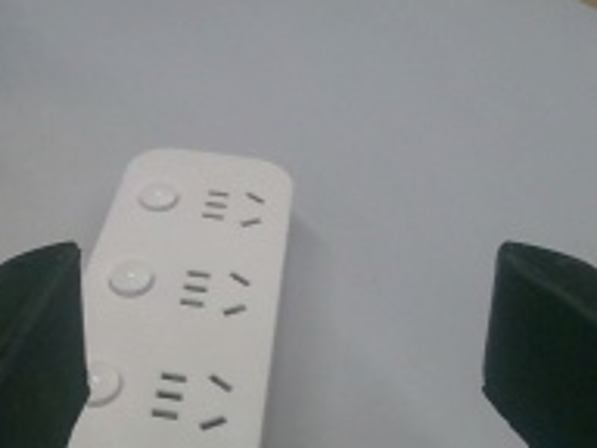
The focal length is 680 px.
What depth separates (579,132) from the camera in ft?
1.27

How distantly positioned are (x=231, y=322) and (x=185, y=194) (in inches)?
2.55

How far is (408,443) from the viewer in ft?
0.77

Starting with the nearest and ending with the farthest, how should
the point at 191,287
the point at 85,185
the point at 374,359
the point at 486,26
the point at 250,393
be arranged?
the point at 250,393 < the point at 191,287 < the point at 374,359 < the point at 85,185 < the point at 486,26

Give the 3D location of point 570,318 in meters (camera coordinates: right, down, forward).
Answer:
(0.033, 0.012, 0.086)

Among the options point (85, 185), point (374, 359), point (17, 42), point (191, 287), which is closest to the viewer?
point (191, 287)

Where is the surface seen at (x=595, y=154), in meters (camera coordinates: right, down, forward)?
(0.153, -0.036, 0.374)

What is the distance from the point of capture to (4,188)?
299mm

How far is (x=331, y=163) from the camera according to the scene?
1.121 feet

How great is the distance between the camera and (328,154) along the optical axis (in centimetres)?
34.7

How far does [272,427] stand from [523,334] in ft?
0.49

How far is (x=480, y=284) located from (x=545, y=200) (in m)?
0.07

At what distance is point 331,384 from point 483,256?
101 millimetres

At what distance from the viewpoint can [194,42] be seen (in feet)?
1.35

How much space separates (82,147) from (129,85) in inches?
2.37

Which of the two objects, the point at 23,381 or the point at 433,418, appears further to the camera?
the point at 433,418

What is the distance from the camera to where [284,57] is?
41.2cm

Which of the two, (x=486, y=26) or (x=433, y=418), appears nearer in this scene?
(x=433, y=418)

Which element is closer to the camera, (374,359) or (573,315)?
(573,315)

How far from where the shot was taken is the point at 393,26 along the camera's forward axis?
1.493ft

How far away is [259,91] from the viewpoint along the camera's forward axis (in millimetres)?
381

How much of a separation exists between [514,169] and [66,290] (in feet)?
1.00

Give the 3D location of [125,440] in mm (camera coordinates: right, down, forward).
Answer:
(-49, 61, 185)
